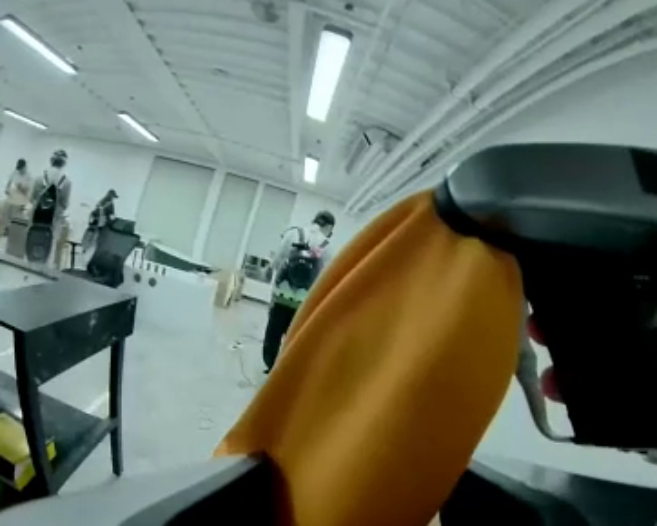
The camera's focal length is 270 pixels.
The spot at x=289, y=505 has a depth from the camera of six centimetres.
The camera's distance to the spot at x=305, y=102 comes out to two hundred sixty-four centimetres.
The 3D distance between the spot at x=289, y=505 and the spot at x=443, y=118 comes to two hundred sixty-one centimetres.
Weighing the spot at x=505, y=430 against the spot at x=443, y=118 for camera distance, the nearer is the spot at x=505, y=430.
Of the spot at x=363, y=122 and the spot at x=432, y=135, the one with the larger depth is the spot at x=363, y=122.
